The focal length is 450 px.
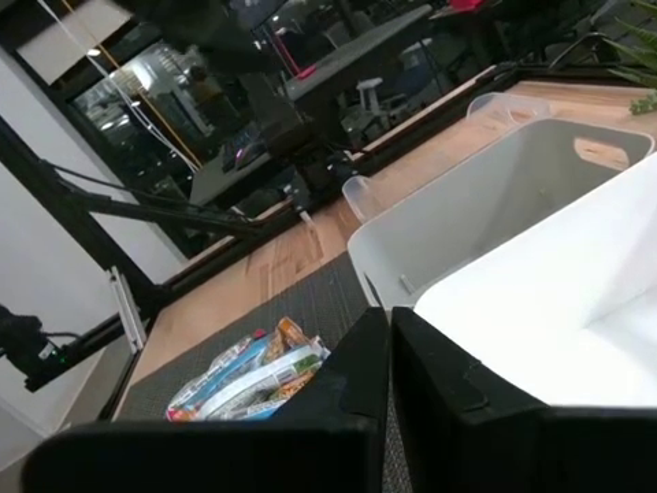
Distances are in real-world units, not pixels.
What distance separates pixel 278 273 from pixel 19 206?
246.9cm

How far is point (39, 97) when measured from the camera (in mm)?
2608

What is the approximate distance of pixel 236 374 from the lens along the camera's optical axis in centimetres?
40.5

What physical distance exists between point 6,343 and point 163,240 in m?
1.929

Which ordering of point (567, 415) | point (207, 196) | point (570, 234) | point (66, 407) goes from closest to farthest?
point (567, 415)
point (570, 234)
point (207, 196)
point (66, 407)

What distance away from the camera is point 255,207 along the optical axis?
96.5 cm

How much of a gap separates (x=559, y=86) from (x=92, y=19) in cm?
290.9

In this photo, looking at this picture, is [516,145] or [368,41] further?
[368,41]

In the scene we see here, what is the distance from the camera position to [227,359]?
440mm

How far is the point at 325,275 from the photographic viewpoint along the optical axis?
0.540 metres

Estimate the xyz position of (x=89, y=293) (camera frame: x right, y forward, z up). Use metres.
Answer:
(-1.410, 2.672, -0.279)

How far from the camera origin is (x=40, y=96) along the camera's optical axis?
2.623m

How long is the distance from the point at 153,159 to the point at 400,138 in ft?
8.451

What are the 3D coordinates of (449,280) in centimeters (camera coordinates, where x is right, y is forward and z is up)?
(6.7, 24.8, -1.9)

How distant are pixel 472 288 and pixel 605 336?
0.090 metres

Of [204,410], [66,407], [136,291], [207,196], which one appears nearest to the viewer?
[204,410]

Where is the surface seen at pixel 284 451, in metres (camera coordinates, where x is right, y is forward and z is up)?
(-0.004, 0.036, -0.016)

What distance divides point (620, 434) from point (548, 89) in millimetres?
700

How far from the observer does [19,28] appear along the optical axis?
2.579 m

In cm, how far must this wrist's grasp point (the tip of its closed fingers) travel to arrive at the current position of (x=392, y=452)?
20.9

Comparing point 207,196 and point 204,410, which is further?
point 207,196

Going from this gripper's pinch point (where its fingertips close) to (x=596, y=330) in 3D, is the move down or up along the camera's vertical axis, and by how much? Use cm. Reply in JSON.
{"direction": "down", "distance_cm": 3.2}

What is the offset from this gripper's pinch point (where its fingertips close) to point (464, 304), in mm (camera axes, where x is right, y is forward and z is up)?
(64, 145, -14)

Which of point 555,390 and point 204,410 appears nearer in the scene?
point 555,390

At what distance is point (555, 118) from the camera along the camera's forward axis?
0.345m

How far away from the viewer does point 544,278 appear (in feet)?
0.843

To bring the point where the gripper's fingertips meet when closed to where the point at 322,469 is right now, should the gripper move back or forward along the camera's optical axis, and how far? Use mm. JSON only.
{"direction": "back", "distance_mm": 73}
